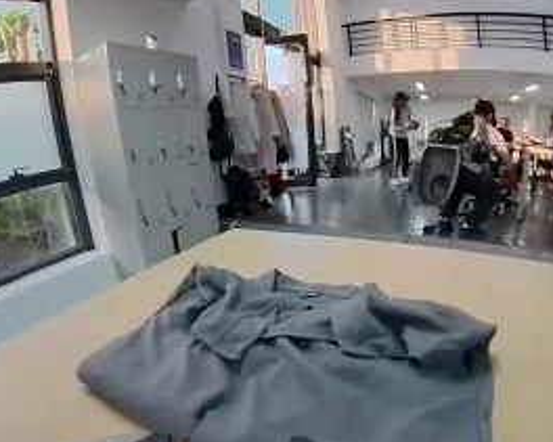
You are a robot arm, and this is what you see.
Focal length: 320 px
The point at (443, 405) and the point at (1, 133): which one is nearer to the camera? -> the point at (443, 405)
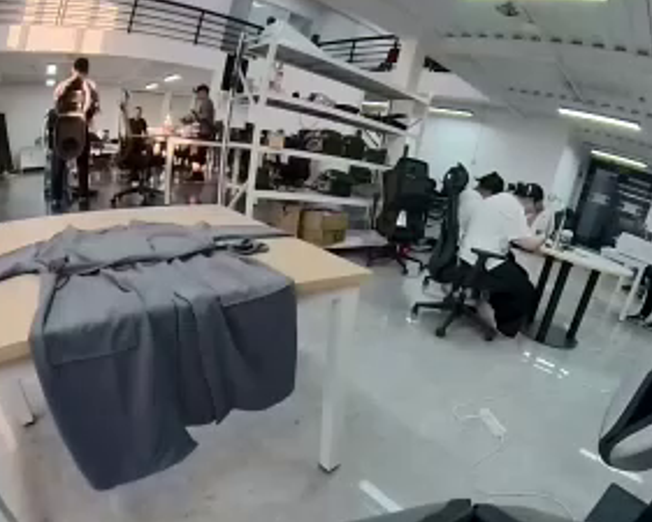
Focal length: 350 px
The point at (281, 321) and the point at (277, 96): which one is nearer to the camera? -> the point at (281, 321)
